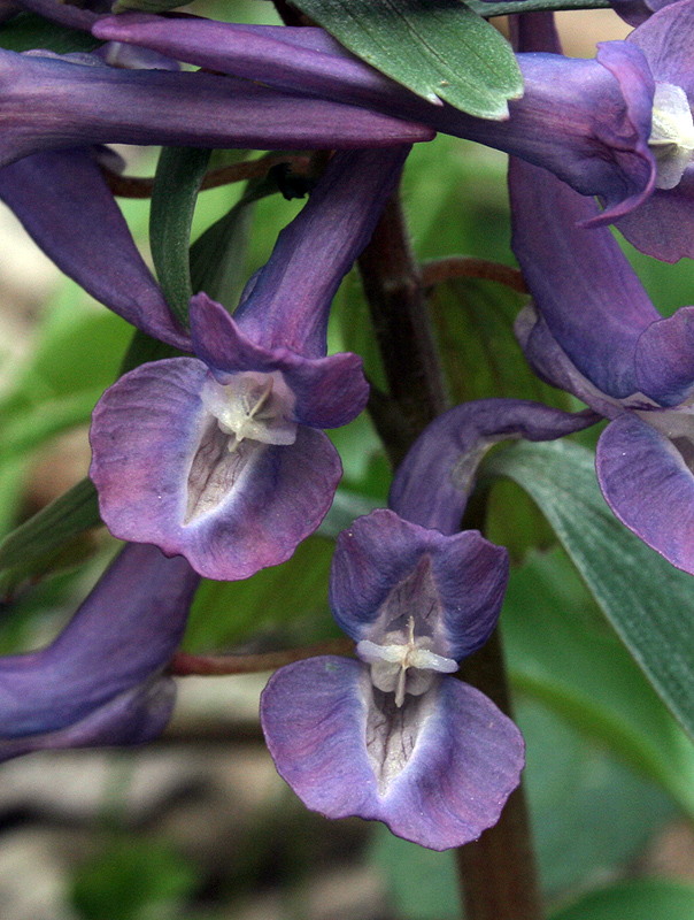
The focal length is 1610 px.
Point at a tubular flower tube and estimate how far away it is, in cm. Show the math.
Position in the image: (534, 129)
Endpoints: (98, 23), (645, 138)
Apparent span = √((645 − 98)² + (138 − 23)²) = 559 px
True span ≈ 2.2 cm
Distance = focal length × true span / apparent span = 1610 × 2.2 / 559 = 6.3 cm
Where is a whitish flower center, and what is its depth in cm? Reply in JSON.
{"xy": [403, 662], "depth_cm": 6.5}
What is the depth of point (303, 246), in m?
0.066
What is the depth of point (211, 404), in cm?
6.3
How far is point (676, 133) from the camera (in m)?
0.061
